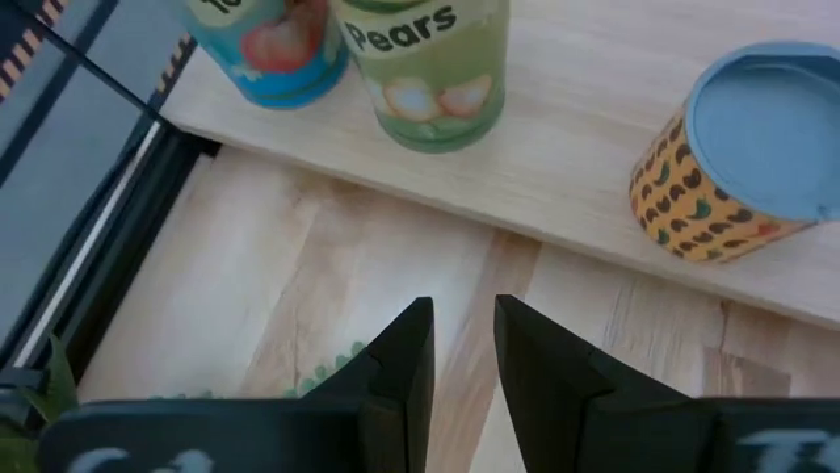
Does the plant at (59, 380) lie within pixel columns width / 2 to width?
No
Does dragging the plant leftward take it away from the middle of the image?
Yes
